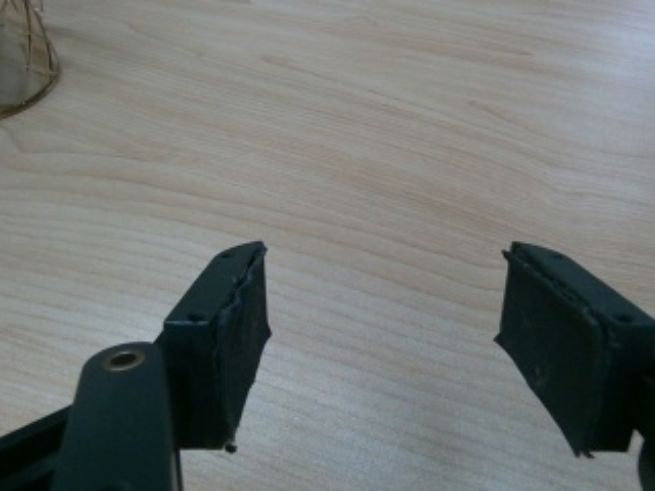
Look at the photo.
**Question:** depth of the point at (529, 453)
**Answer:** 5.1 inches

**Question:** Let me know the depth of the point at (27, 56).
**Answer:** 8.5 inches

**Question:** Tell me the distance between the camera and the point at (502, 187).
**Answer:** 7.5 inches

**Question:** Let me know whether the point at (195, 440) is farther from the camera than 2 inches.
**Answer:** yes

**Question:** Measured from the camera, is the point at (455, 254) farther than the point at (500, 33)?
**Answer:** no

